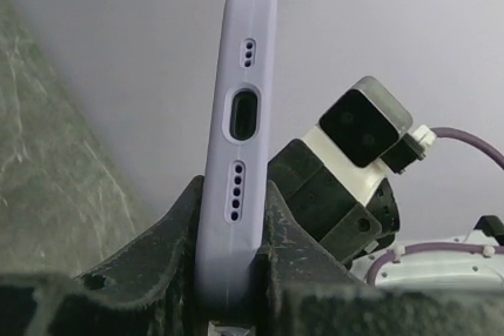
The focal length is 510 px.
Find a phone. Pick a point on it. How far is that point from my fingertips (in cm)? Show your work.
Where the fingertips would meet: pixel (237, 186), depth ~ 14.9 cm
Phone: pixel (233, 200), depth ~ 9.6 cm
Ahead = object depth - fingertip depth = 9.6 - 14.9 = -5.3 cm
Right of the fingertips ~ 0.1 cm
Down from the fingertips ~ -0.4 cm
Distance = sqrt(ahead**2 + right**2 + down**2) = sqrt((-5.3)**2 + 0.1**2 + (-0.4)**2) = 5.3 cm
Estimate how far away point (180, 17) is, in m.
0.800
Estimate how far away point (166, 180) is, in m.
0.842
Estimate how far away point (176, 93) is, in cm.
81.9
